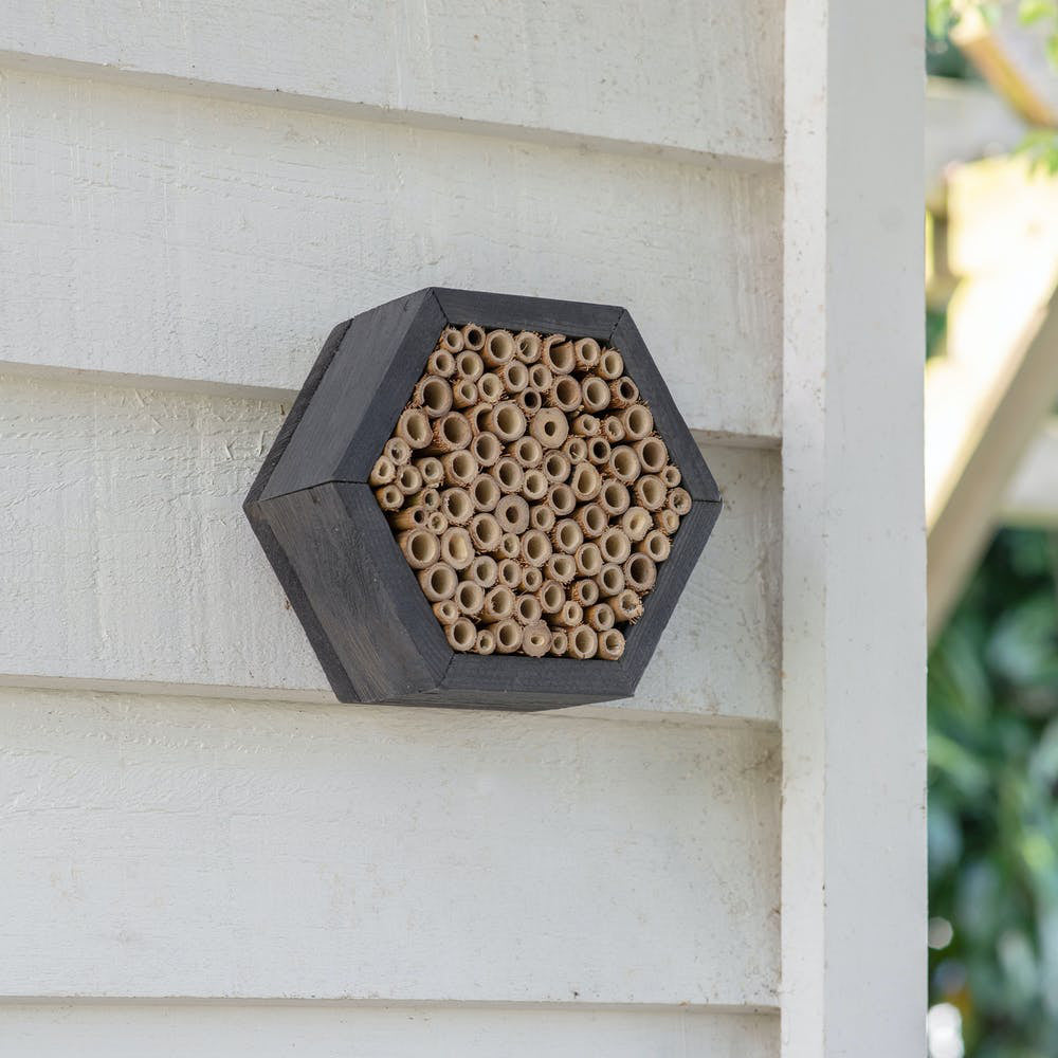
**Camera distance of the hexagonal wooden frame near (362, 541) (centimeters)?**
around 97.9 cm

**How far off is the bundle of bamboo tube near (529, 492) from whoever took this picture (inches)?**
around 39.7 in

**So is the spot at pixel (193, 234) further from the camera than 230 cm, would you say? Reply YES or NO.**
NO

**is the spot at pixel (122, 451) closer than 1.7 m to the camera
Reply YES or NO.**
YES

